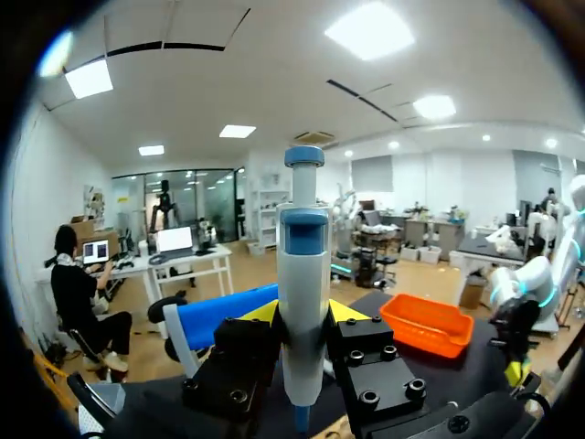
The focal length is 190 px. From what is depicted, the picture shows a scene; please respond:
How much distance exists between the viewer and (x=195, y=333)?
0.222 meters

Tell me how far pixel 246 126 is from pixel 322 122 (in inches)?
54.97

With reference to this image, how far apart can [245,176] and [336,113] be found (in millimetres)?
3082

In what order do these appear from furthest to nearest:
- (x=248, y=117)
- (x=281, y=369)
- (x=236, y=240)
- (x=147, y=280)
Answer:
(x=236, y=240) → (x=248, y=117) → (x=147, y=280) → (x=281, y=369)

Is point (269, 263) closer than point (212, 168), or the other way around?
point (269, 263)

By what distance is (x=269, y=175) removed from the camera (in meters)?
4.784

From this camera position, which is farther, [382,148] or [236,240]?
[236,240]

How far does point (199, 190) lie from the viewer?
5.117 metres

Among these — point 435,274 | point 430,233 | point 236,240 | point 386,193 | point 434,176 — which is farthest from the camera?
point 236,240

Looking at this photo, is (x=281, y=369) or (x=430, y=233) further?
(x=430, y=233)

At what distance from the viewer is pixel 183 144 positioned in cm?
342.9

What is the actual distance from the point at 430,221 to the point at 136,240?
7.315 metres

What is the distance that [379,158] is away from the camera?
536.6 centimetres

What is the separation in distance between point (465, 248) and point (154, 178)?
6.606 metres

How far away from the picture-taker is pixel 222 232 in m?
5.621

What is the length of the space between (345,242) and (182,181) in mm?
4815

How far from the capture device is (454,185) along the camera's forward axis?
360.6 centimetres

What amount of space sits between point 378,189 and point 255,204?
3.664 meters

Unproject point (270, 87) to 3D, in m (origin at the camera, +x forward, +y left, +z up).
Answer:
(1.913, 0.397, 1.752)

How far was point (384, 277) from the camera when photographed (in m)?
2.603

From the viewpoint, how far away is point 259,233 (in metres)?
4.520

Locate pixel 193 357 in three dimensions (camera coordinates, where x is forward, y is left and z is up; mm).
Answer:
(207, 161, -189)

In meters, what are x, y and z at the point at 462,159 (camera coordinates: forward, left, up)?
(3.292, -3.916, 1.692)
